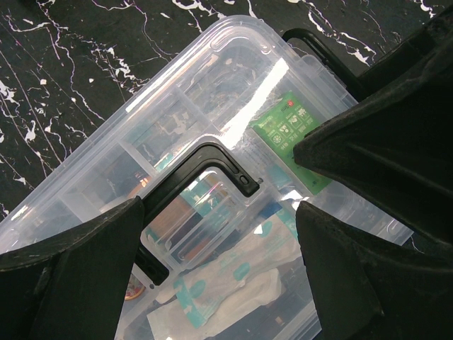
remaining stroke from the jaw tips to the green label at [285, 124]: 43 mm.
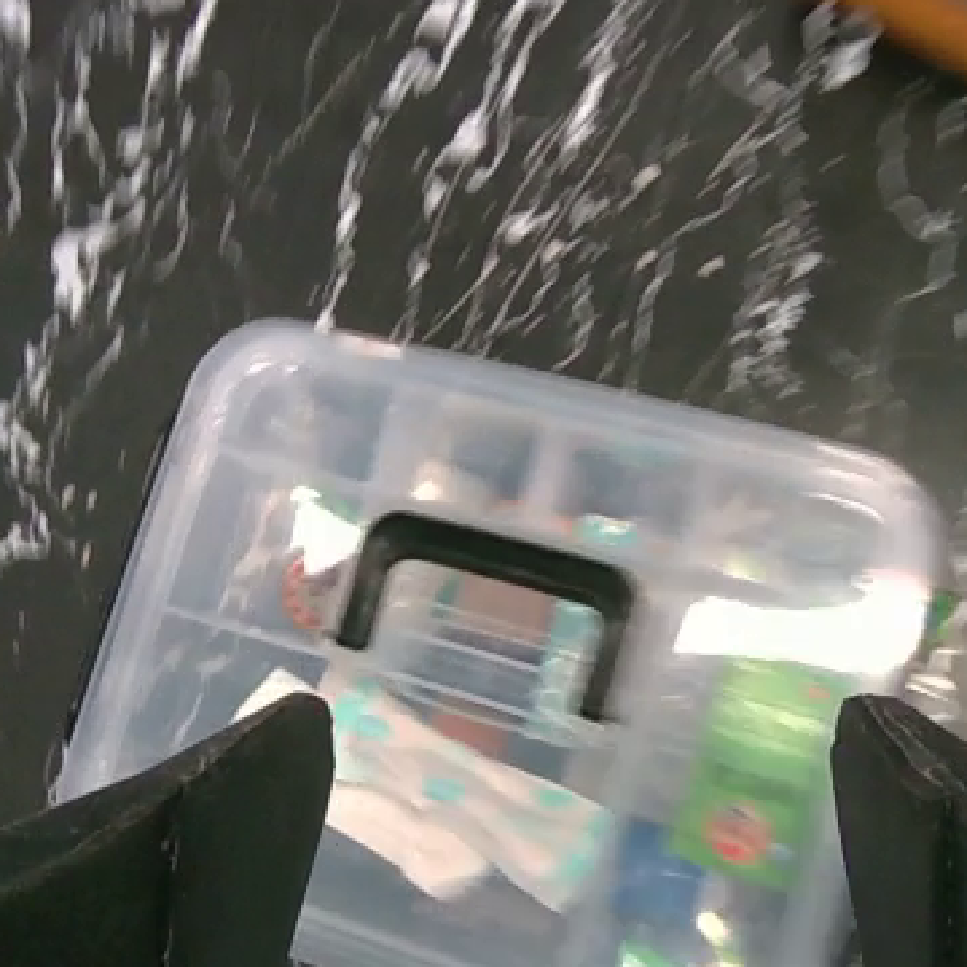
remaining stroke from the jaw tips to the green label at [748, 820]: 43 mm.
